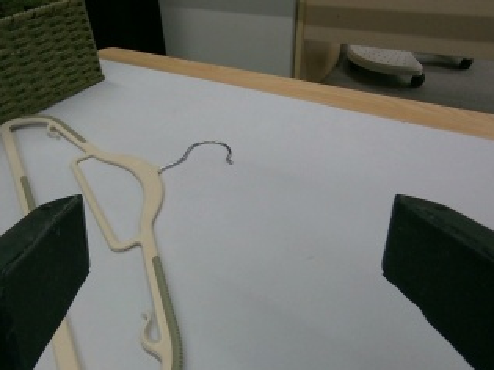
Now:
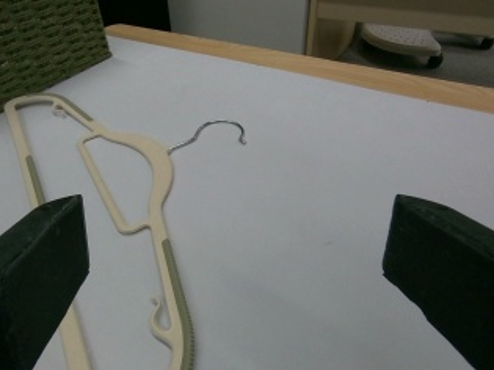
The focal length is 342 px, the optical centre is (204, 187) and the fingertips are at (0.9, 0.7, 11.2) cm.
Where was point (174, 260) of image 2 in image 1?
[164, 275]
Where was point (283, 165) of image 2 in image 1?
[268, 183]
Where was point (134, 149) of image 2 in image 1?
[126, 169]
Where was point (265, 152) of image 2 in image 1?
[251, 172]
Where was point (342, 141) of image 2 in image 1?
[324, 161]
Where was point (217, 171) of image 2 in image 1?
[205, 190]
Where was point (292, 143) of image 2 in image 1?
[277, 163]
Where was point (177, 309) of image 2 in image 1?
[167, 323]
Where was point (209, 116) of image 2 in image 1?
[198, 137]
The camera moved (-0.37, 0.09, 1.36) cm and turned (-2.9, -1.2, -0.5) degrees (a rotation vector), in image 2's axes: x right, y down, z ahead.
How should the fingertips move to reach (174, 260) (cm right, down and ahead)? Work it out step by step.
In image 1: (164, 275)
Lens distortion: small
With the camera's turn undone = (164, 275) rotated by (2.9, 1.2, 0.5) degrees = (171, 256)
Disparity in y = 256 - 260 = -4 px, too small to triangulate
Depth by eye: about 23.8 cm
Right of the camera = (x - centre x) * depth / focal length = (174 - 204) * 23.8 / 342 = -2.1 cm
Down from the camera = (y - centre y) * depth / focal length = (260 - 187) * 23.8 / 342 = 5.1 cm
Offset = (right, down, depth) - fingertips = (-2.1, 5.1, 23.8) - (0.9, 0.7, 11.2) = (-3.0, 4.4, 12.6) cm
If I closed now, would that point be between the fingertips? no
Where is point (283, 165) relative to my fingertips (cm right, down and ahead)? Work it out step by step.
In image 1: (268, 183)
Lens distortion: small
With the camera's turn undone = (268, 183) rotated by (2.9, 1.2, 0.5) degrees = (276, 166)
Disparity in x = 276 - 283 = -7 px, too small to triangulate
Depth by eye: about 29.8 cm
Right of the camera = (x - centre x) * depth / focal length = (283 - 204) * 29.8 / 342 = 6.9 cm
Down from the camera = (y - centre y) * depth / focal length = (165 - 187) * 29.8 / 342 = -1.9 cm
Offset = (right, down, depth) - fingertips = (6.9, -1.9, 29.8) - (0.9, 0.7, 11.2) = (6.0, -2.6, 18.6) cm
If I closed now, would that point be between the fingertips? no
